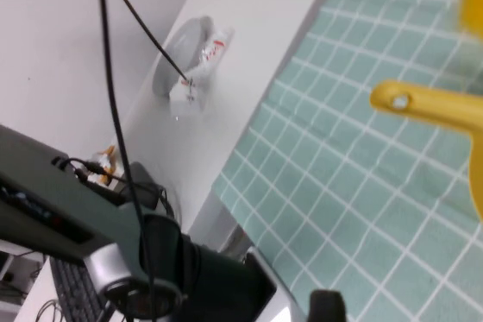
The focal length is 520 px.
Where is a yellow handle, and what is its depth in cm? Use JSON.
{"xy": [470, 114], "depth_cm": 38.6}
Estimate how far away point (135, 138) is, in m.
1.085
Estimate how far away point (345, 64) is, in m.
0.606
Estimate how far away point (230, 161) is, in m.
0.738
